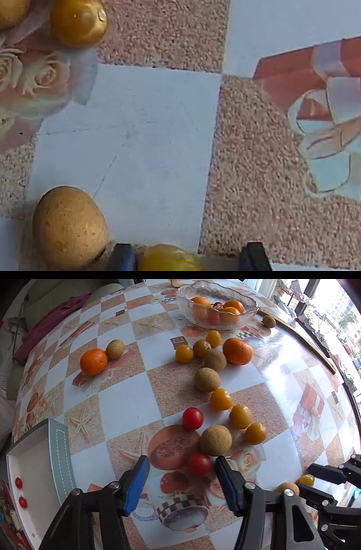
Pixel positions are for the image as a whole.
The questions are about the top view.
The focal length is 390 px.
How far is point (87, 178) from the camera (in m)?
0.14
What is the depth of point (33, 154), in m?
0.14
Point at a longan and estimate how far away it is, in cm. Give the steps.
Pixel: (68, 226)
Opposite edges: (55, 187), (82, 267)
Size in the image = √((82 − 55)² + (267 − 187)²) = 84 px
Physical size ≈ 2.7 cm
Distance = focal length × physical size / size in the image = 390 × 2.7 / 84 = 12.5 cm
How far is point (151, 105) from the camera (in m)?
0.14
